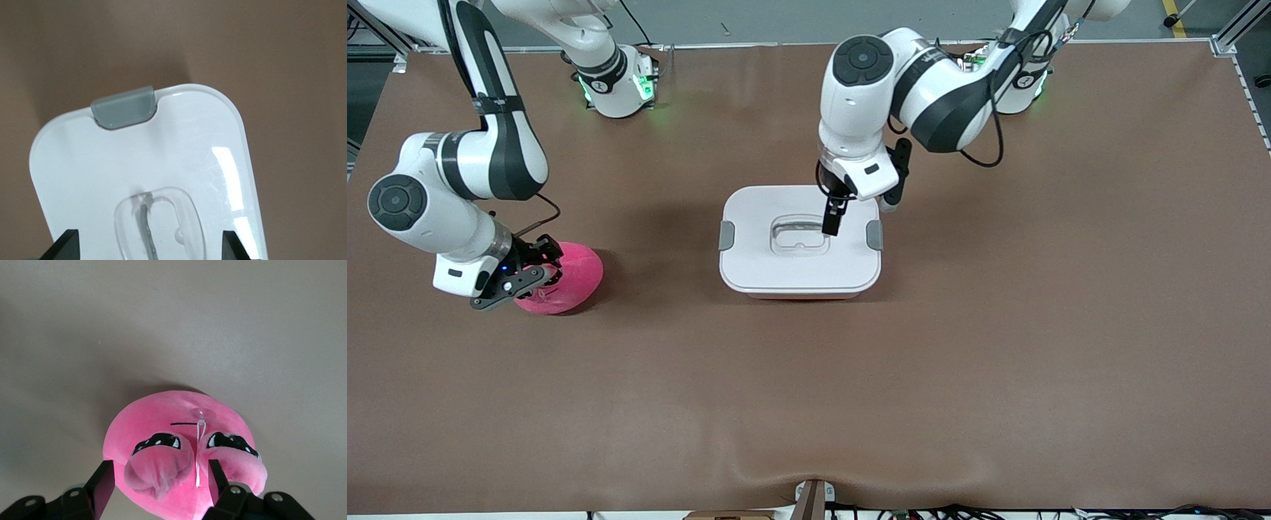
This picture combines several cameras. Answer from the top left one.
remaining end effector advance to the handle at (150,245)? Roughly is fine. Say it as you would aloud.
Eleven centimetres
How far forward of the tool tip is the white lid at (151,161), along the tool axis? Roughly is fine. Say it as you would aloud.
Ten centimetres
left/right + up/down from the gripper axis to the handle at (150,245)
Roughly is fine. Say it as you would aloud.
One centimetre to the left, then six centimetres down
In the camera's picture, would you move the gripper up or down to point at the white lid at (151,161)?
Up
